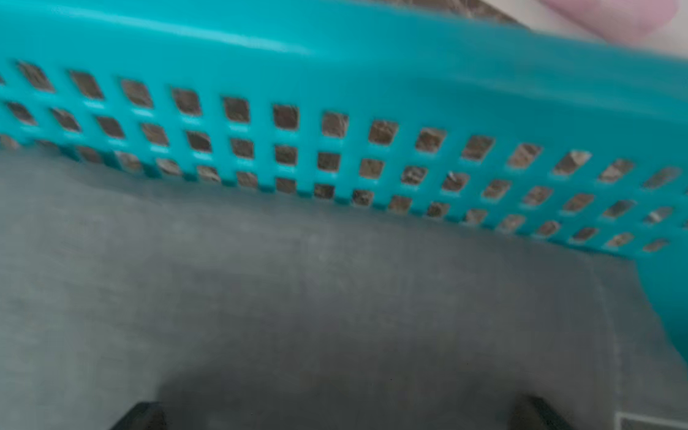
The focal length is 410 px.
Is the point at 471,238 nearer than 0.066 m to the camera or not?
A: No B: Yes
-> A
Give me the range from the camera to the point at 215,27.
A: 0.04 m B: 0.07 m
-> B
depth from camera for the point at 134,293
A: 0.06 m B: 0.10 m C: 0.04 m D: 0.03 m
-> B
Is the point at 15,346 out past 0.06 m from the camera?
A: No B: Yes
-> B
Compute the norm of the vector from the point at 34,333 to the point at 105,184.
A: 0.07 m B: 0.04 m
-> B
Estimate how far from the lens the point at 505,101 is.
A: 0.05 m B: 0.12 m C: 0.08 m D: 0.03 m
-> C
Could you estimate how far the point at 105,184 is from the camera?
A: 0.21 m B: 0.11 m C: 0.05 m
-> B
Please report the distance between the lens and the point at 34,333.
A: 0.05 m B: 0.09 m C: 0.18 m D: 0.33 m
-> B
